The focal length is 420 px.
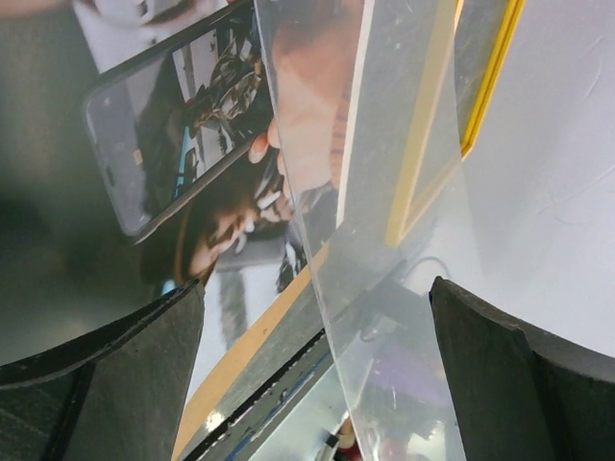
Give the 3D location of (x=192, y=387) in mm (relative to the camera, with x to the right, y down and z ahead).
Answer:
(-75, 103, 275)

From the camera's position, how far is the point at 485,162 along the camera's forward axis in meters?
0.86

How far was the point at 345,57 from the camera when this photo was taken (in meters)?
0.28

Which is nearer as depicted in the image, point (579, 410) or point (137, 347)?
point (579, 410)

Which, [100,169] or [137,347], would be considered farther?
[100,169]

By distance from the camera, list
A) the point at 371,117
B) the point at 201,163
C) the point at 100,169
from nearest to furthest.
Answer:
the point at 100,169 < the point at 201,163 < the point at 371,117

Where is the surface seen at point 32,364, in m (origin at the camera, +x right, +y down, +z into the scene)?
(-0.050, 0.024, 0.077)

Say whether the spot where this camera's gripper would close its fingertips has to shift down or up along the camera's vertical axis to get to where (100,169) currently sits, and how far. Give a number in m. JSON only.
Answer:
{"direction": "up", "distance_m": 0.040}

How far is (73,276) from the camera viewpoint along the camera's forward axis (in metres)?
0.15

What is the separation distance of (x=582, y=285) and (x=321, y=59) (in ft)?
2.78

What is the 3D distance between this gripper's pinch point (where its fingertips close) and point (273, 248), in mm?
153

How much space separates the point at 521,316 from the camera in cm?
93.6

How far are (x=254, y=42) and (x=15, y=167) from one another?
112 millimetres

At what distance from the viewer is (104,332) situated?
3.75 inches

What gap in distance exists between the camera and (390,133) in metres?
0.44

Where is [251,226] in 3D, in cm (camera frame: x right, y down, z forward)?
(-3.4, -0.3, 25.7)

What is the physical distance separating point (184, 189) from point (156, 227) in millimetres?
21

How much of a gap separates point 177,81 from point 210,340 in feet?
0.57

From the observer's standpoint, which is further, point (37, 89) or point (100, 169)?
point (100, 169)

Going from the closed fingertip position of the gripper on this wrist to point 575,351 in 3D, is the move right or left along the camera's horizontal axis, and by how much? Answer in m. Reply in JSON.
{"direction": "right", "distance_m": 0.049}

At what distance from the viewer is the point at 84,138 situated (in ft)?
0.44

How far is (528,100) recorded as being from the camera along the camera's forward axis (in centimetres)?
78.1

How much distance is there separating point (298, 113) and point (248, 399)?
1.049ft

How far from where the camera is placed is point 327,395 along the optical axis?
0.76 metres

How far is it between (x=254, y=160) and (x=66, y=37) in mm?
120

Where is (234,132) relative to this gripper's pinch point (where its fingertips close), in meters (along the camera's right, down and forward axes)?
(-0.039, -0.067, 0.053)

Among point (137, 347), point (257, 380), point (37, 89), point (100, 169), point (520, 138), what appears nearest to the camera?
point (137, 347)
